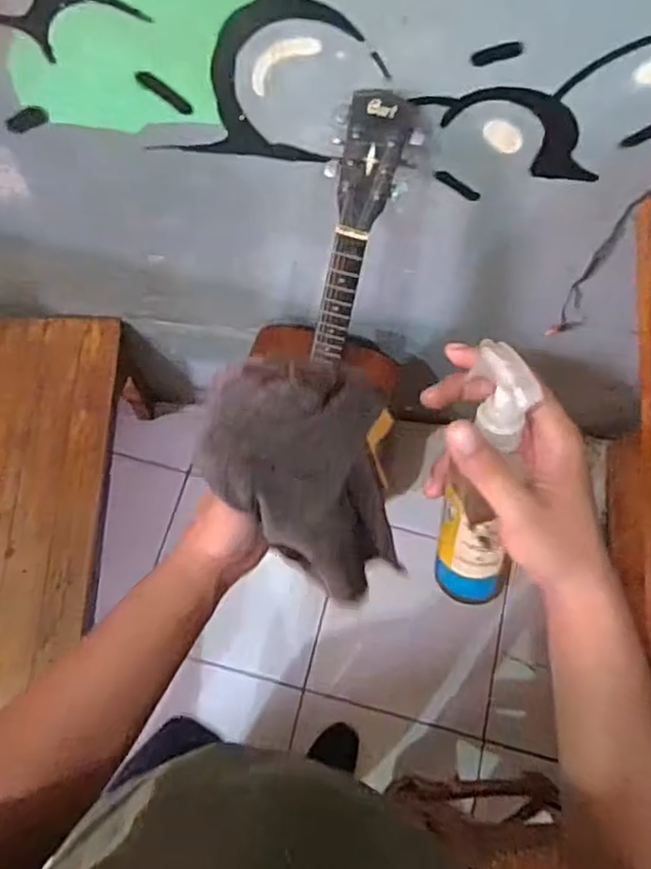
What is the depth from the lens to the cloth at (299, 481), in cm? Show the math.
Opposite edges: (339, 362), (339, 603)
Actual size across the view ≈ 16.9 cm
Size in pixels = 603 - 362 = 241 px
Focal length ≈ 670 px
Distance from the camera = focal length * actual size / size in pixels = 670 * 16.9 / 241 = 47.0 cm
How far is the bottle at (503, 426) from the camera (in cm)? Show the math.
Opposite edges: (511, 347), (460, 602)
Actual size across the view ≈ 15.5 cm
Size in pixels = sqrt((511 - 460)^2 + (602 - 347)^2) = 260 px
Distance from the camera = focal length * actual size / size in pixels = 670 * 15.5 / 260 = 39.9 cm
